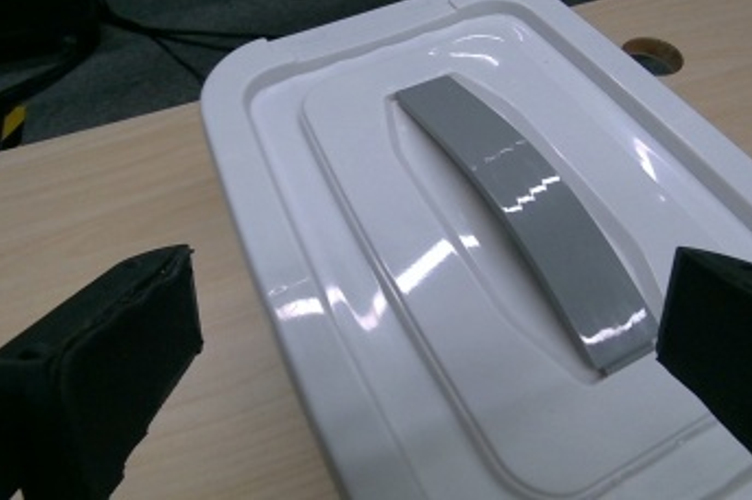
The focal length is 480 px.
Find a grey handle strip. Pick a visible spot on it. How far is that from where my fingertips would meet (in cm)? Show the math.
Where the fingertips would meet: at (425, 269), depth ≈ 11.4 cm
Grey handle strip: at (532, 223), depth ≈ 15.4 cm
Ahead = object depth − fingertip depth = 15.4 − 11.4 = 4.0 cm
Right of the fingertips ≈ 3.8 cm
Down from the fingertips ≈ -1.2 cm
Distance = √(ahead² + right² + down²) = √(4.0² + 3.8² + (-1.2)²) = 5.6 cm
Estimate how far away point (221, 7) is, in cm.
149.3
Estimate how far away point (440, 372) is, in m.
0.137
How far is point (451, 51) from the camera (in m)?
0.211
